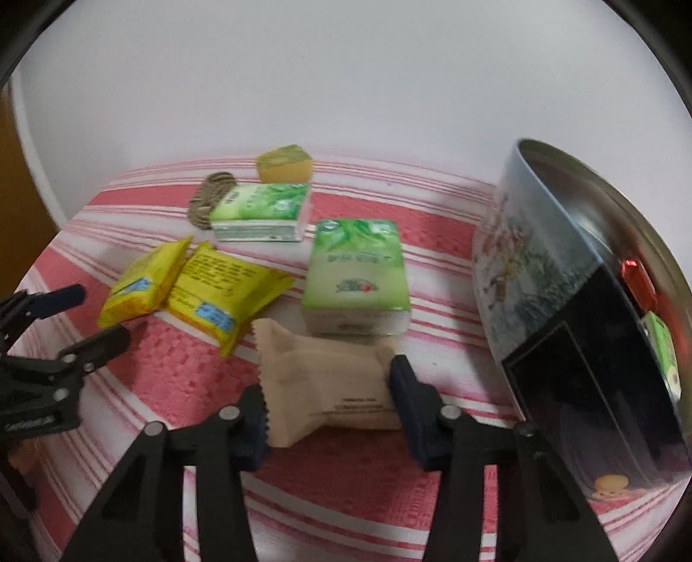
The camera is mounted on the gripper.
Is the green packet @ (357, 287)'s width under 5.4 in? Yes
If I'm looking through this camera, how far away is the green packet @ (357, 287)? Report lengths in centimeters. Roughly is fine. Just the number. 14
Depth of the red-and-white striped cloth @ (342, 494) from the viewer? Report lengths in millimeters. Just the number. 95
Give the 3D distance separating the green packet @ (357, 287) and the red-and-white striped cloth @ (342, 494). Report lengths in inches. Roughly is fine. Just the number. 4
